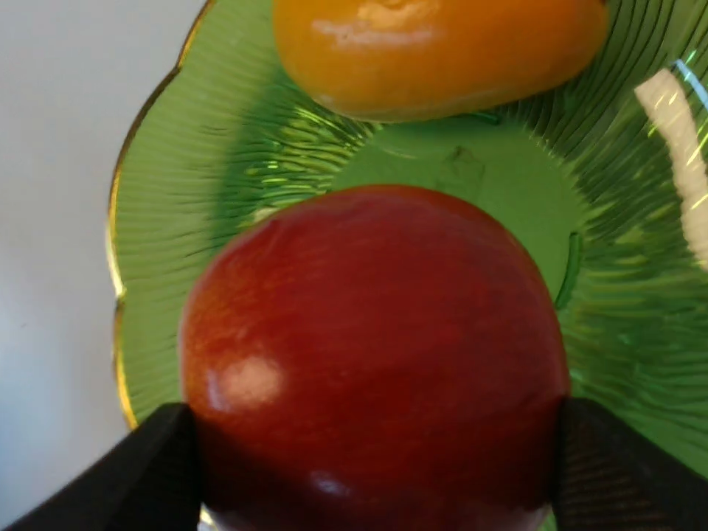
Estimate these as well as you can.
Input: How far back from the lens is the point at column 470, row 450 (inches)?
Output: 4.0 inches
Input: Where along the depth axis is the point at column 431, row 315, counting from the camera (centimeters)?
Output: 10.4 centimeters
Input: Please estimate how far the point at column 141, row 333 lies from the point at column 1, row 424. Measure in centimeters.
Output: 12.6 centimeters
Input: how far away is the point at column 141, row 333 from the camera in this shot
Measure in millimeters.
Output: 216 millimeters
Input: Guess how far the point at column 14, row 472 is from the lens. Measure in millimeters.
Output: 289 millimeters
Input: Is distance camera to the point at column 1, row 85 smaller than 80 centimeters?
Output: yes
